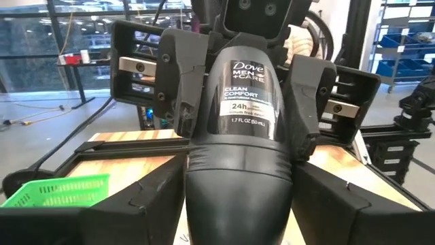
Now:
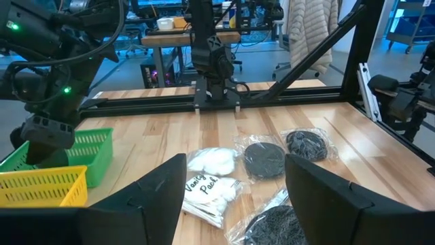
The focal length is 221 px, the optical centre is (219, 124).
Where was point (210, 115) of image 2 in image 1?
hidden
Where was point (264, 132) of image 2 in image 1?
hidden
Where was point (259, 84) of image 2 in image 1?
hidden
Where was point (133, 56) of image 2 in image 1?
hidden
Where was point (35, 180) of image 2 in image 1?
hidden
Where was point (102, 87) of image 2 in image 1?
[97, 125]
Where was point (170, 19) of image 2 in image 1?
hidden
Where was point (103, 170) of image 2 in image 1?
hidden
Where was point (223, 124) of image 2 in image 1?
hidden
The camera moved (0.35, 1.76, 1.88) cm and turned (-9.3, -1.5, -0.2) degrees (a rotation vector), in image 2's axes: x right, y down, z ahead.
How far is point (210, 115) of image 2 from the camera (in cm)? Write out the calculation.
Match in image 1: hidden, so can't triangulate
Estimated depth: about 57.4 cm
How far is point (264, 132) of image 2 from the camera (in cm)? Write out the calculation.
Match in image 1: hidden, so can't triangulate
Estimated depth: about 49.5 cm
